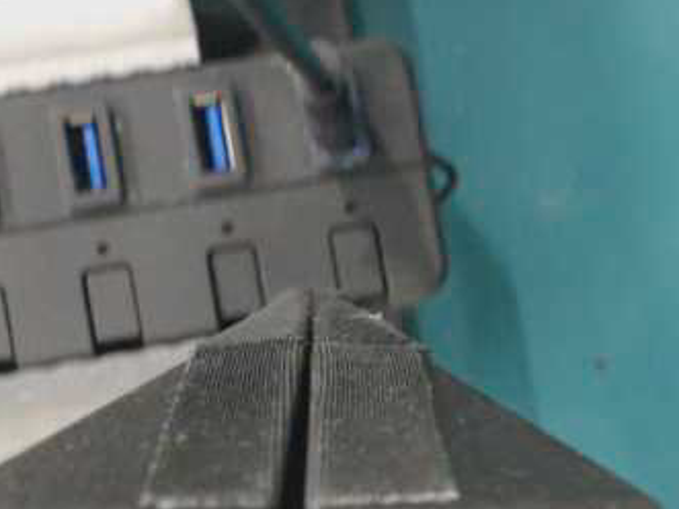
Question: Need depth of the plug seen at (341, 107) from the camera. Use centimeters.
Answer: I'd estimate 20.0 cm.

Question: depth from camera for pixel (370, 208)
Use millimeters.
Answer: It's 221 mm away.

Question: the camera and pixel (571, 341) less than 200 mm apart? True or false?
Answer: False.

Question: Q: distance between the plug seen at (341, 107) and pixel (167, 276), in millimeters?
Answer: They're about 43 mm apart.

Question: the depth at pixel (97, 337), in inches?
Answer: Depth: 8.6 in.

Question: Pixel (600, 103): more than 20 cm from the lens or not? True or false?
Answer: True.

